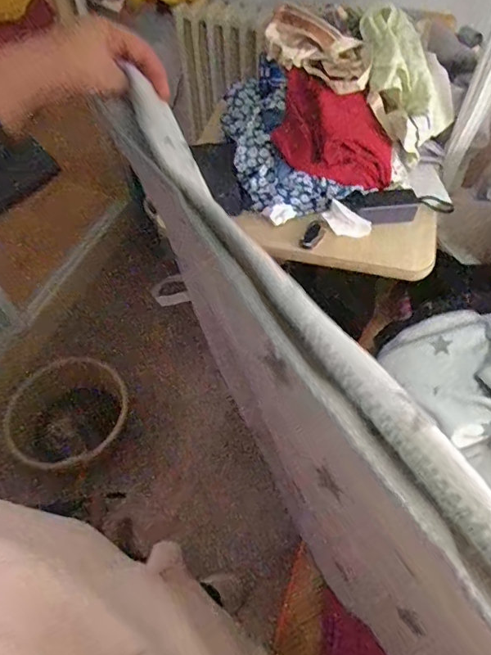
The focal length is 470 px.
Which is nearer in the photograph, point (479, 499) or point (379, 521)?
point (479, 499)

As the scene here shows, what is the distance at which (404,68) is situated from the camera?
37.64 inches

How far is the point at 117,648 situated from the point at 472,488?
0.19m

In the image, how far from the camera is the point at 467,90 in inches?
38.79

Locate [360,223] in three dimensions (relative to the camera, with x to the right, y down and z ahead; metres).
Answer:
(0.236, -0.213, 0.963)

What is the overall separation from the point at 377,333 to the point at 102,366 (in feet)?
2.63

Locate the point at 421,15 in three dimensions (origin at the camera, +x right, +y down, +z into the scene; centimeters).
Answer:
(40.5, -71.9, 106.9)

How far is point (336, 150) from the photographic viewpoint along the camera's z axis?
97.5 centimetres

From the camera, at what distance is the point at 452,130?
1.06 meters

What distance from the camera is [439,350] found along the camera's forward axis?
2.915 feet

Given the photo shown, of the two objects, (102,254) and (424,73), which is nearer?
(102,254)

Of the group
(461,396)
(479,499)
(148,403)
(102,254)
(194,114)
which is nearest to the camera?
(479,499)

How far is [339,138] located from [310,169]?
9.1cm

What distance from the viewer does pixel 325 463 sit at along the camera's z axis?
2.182 ft

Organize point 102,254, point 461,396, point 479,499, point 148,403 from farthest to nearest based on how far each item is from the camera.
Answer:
point 461,396 > point 148,403 > point 102,254 > point 479,499

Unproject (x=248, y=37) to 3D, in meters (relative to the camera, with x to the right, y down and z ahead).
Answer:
(0.008, -0.830, 1.339)

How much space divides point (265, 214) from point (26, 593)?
2.777 ft

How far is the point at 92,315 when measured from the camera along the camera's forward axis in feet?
1.68

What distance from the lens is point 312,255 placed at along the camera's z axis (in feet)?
3.12

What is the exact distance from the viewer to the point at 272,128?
3.290 feet

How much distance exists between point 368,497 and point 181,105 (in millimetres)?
1384

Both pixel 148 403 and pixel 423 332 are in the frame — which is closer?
pixel 148 403

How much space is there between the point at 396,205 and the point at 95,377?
2.333 ft
